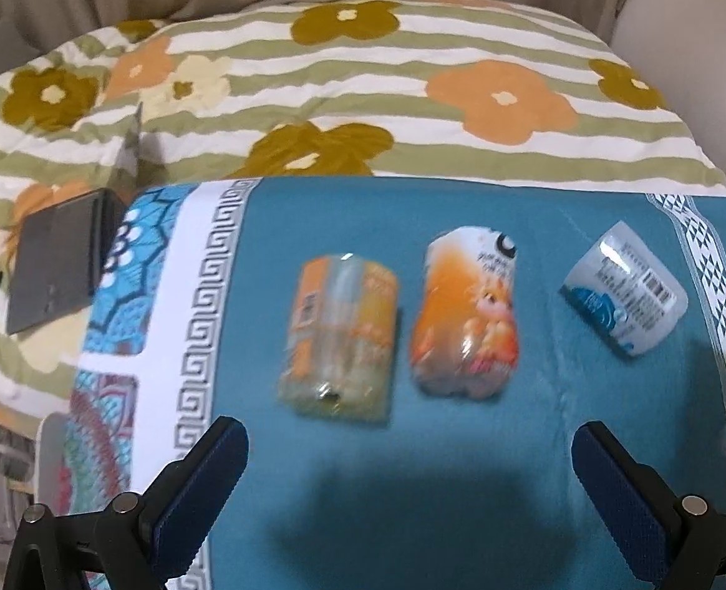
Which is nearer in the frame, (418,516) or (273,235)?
(418,516)

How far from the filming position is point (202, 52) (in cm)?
77.7

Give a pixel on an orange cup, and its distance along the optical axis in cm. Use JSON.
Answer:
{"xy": [468, 329], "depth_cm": 18.5}

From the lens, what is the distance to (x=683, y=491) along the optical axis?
177mm

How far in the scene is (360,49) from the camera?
2.362 ft

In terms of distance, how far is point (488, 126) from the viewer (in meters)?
0.60

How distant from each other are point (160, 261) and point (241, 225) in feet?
0.24

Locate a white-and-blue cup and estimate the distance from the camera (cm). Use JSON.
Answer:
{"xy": [624, 292], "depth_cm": 19.8}

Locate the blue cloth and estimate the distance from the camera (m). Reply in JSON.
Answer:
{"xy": [478, 585], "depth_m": 0.172}

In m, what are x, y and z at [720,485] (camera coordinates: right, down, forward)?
(0.272, 0.148, 0.171)

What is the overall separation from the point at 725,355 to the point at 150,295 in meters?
0.48

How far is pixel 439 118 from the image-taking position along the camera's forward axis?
2.021 ft

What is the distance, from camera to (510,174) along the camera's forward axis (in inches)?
21.84

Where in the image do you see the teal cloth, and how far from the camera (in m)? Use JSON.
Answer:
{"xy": [390, 554], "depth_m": 0.186}

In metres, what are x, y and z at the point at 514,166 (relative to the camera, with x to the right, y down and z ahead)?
(0.239, -0.212, 0.562)

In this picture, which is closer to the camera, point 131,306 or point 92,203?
point 131,306

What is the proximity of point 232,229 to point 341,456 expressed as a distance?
19.0 centimetres

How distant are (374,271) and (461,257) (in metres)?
0.05

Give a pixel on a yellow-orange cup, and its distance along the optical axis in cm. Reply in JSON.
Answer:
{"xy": [340, 348], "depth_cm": 18.6}

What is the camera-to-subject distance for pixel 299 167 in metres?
0.56

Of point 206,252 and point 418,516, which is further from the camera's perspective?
point 206,252

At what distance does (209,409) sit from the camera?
0.23 metres
